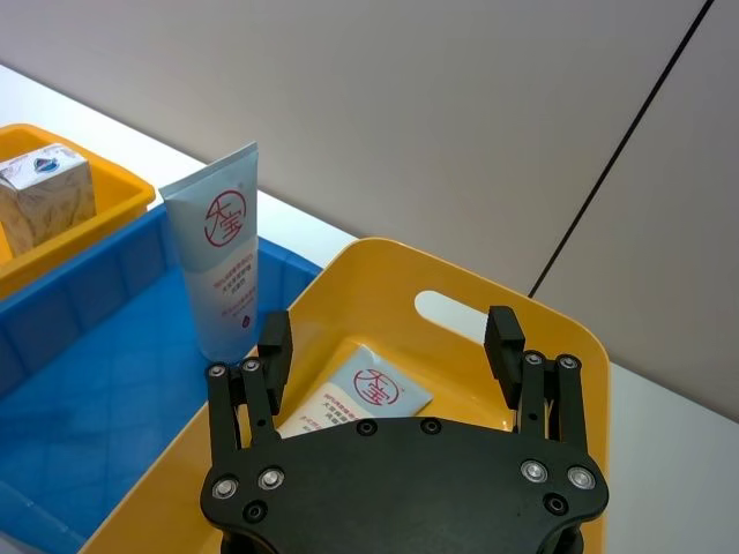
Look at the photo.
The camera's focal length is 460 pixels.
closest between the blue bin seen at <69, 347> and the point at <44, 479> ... point at <44, 479>
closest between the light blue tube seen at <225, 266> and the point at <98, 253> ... light blue tube seen at <225, 266>
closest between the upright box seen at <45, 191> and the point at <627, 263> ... upright box seen at <45, 191>
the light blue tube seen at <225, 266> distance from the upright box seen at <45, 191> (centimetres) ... 17.0
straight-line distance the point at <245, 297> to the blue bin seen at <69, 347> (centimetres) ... 15.9
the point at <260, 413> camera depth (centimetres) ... 14.0
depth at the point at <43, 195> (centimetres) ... 34.6
